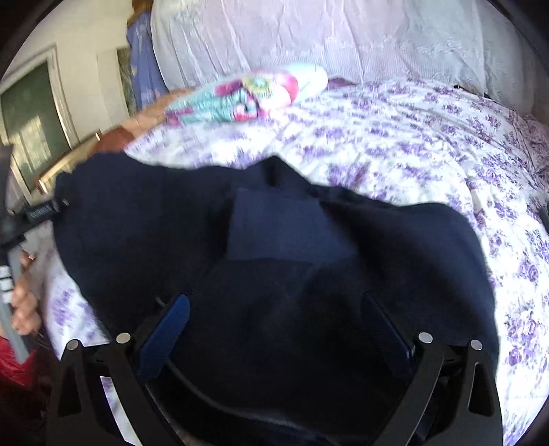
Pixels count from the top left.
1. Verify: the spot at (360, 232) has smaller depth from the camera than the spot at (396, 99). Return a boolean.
True
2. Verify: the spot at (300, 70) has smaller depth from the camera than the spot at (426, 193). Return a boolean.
False
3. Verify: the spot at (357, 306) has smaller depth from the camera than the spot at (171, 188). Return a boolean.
True
